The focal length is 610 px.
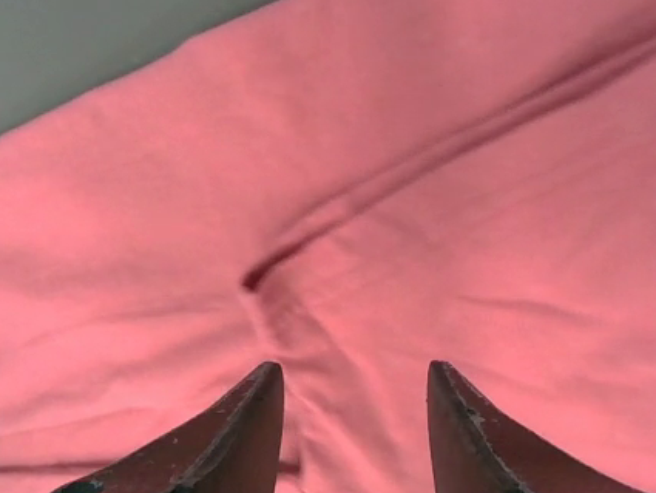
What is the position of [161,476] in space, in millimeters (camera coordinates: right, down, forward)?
(-22, 30, 79)

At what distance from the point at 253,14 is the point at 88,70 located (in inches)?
2.71

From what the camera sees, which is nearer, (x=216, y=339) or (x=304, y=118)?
(x=304, y=118)

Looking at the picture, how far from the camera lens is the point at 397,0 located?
0.586ft

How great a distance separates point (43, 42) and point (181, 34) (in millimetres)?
57

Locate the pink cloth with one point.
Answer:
(385, 209)

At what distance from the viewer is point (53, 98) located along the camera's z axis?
0.232 metres

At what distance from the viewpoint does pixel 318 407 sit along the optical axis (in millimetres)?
221

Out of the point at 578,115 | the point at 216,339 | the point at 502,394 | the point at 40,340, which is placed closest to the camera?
the point at 578,115

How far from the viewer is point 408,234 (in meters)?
0.196

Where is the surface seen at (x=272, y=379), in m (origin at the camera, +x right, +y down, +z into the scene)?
(-0.012, 0.028, 0.129)

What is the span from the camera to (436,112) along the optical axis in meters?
0.184

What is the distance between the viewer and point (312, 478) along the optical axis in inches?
9.19

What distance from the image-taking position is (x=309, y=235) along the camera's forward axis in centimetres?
20.9

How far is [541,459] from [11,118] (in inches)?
9.19

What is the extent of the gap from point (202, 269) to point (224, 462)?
147mm

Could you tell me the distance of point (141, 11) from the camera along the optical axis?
0.690ft

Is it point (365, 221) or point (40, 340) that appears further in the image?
point (40, 340)
